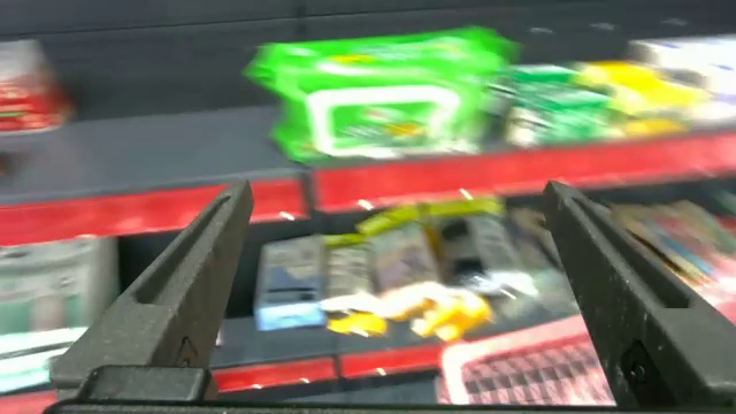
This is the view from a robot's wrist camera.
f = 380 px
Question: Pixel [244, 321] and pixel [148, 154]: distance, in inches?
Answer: 16.4 in

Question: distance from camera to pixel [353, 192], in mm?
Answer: 378 mm

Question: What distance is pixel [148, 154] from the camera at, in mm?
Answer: 399 mm

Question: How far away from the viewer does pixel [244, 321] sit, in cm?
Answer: 71.4 cm

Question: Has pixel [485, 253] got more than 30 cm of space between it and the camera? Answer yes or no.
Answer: Yes

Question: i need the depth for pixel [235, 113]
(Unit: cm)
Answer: 46.1 cm

